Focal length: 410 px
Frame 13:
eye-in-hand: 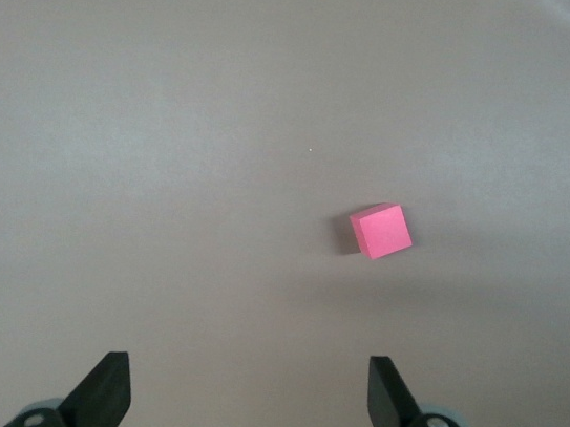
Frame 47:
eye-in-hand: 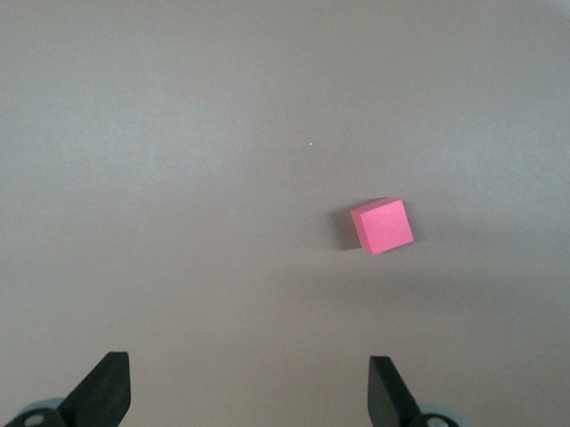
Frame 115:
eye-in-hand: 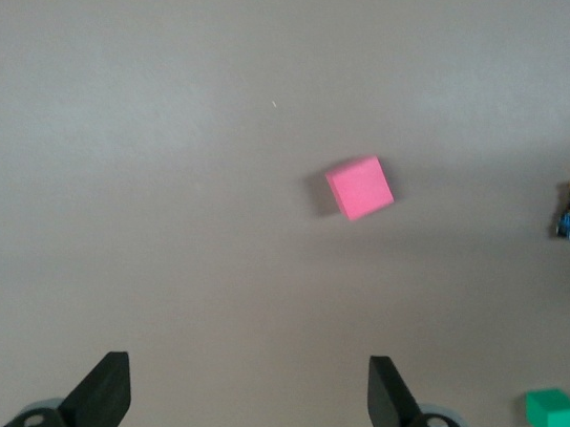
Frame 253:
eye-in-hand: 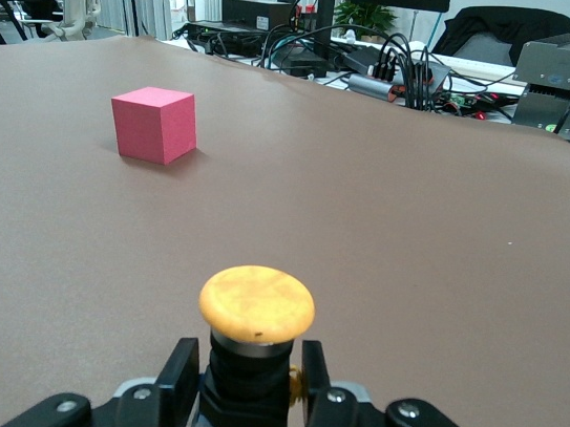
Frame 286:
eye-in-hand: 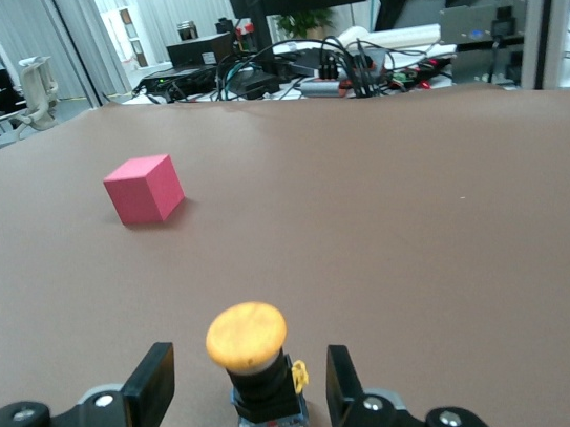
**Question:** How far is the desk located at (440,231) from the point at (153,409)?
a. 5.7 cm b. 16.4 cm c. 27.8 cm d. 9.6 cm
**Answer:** c. 27.8 cm

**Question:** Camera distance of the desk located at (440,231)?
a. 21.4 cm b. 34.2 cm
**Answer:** b. 34.2 cm

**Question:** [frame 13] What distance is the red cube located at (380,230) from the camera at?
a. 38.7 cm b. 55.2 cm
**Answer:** b. 55.2 cm

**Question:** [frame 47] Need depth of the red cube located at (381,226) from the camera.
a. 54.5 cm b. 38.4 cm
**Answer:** a. 54.5 cm

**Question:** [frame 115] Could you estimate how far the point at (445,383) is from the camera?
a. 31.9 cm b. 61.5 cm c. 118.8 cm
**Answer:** b. 61.5 cm

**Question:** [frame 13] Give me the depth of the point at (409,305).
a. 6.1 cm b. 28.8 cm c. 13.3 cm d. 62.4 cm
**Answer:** d. 62.4 cm

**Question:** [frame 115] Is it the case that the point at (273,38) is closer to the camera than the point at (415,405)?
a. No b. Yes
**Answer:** a. No

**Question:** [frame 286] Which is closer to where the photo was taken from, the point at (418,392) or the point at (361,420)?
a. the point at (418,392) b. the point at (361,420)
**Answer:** b. the point at (361,420)

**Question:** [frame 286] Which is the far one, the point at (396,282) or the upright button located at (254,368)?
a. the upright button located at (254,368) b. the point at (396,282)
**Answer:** b. the point at (396,282)

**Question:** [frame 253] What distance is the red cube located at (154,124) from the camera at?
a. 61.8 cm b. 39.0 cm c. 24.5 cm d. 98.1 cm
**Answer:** b. 39.0 cm

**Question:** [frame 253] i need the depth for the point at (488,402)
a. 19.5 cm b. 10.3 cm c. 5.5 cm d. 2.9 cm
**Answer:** a. 19.5 cm

